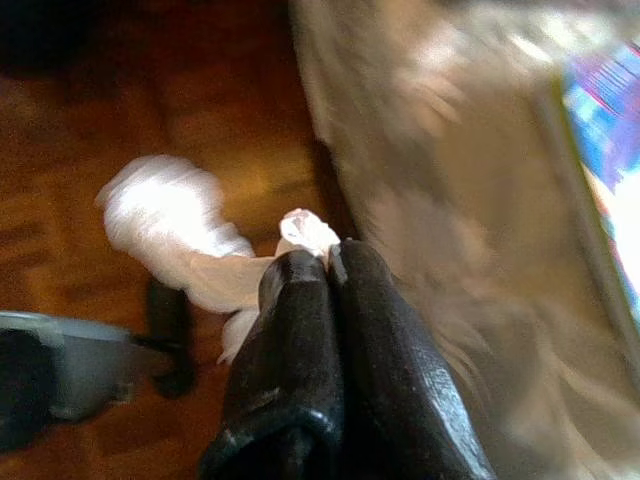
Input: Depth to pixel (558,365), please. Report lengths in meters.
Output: 0.26
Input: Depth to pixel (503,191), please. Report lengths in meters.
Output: 0.25
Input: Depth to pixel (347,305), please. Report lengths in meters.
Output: 0.07
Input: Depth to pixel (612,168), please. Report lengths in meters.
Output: 0.22
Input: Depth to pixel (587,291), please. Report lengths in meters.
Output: 0.24
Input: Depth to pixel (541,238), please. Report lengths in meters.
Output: 0.25
